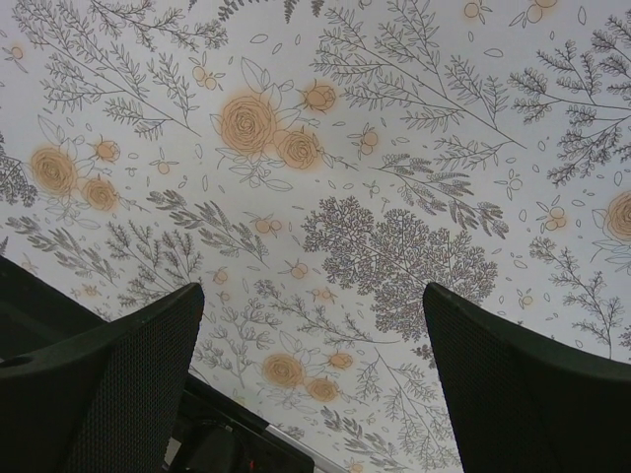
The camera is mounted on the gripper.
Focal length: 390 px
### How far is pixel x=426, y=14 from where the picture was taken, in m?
I'd say 0.239 m.

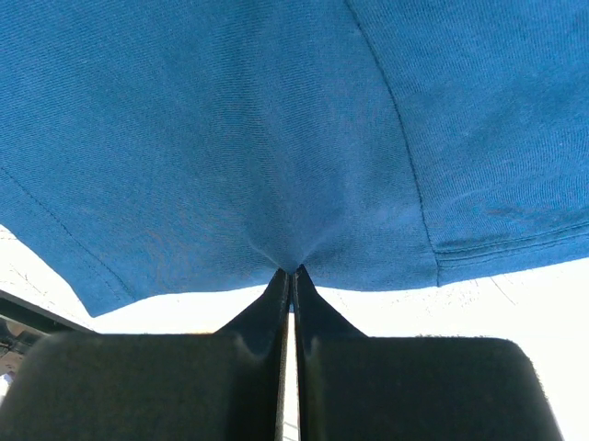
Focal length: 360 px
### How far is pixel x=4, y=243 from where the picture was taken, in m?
I'd say 0.175 m.

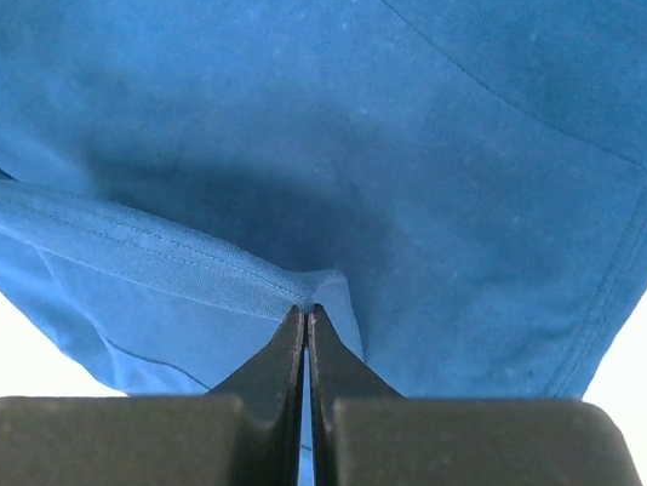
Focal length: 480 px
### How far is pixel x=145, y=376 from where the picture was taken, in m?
I'd say 0.278 m.

